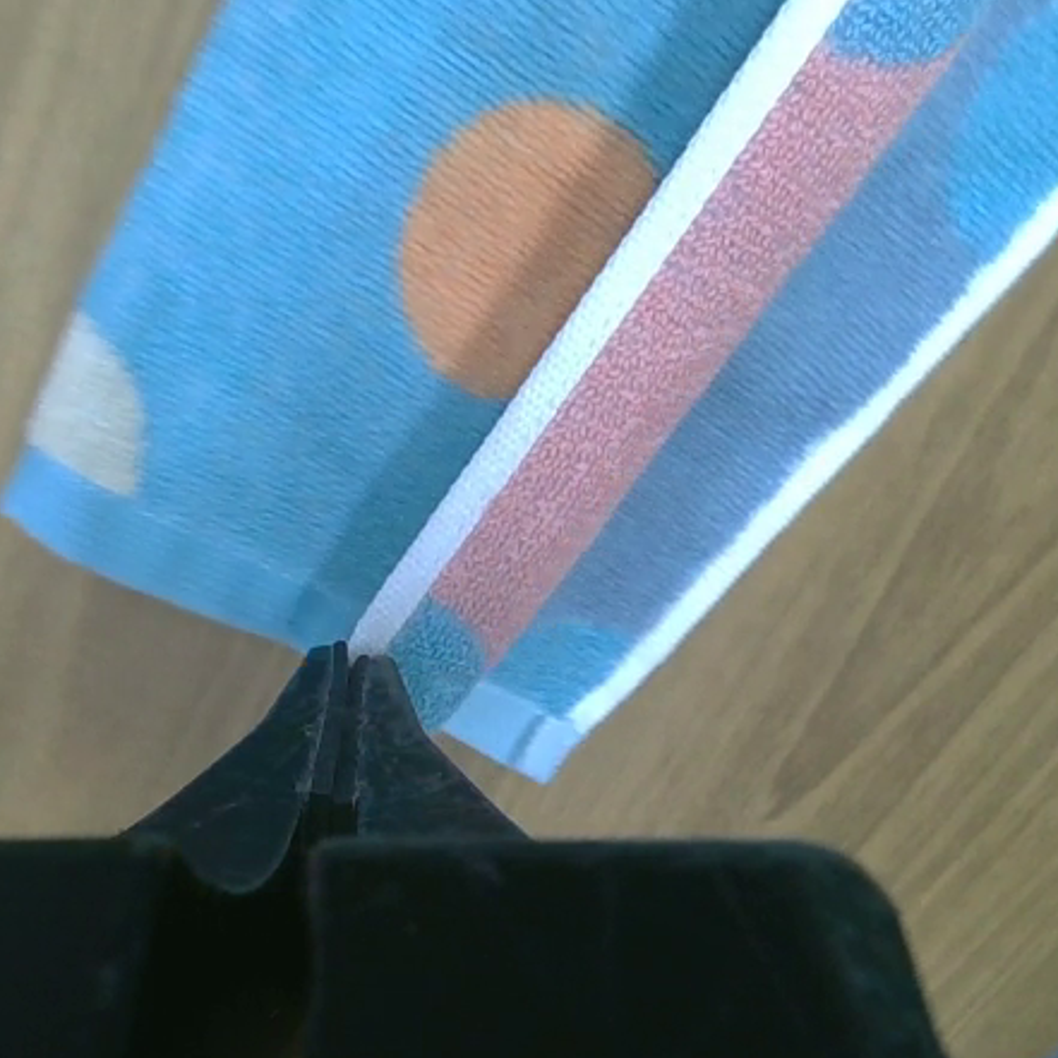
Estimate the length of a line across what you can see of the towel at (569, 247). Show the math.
Real span ≈ 13.2 cm
Opposite edges: (195, 71), (896, 402)
Span in pixels = √((896 - 195)² + (402 - 71)²) = 775 px
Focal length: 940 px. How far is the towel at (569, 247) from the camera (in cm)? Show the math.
Distance from the camera = focal length · real span / span in pixels = 940 · 13.2 / 775 = 16.0 cm
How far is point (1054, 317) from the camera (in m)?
0.16
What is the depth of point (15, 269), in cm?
16.3
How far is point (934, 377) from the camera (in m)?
0.17
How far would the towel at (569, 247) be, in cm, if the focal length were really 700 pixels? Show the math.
Distance from the camera = focal length · real span / span in pixels = 700 · 13.2 / 775 = 11.9 cm
